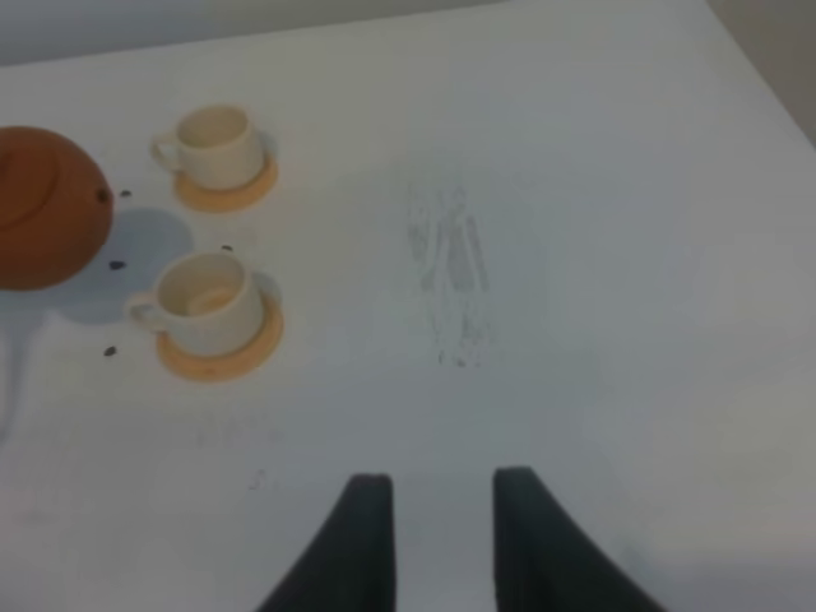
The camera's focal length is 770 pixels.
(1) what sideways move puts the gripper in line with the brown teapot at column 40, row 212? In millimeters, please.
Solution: left 166 mm
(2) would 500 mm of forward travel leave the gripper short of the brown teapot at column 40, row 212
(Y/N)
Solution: N
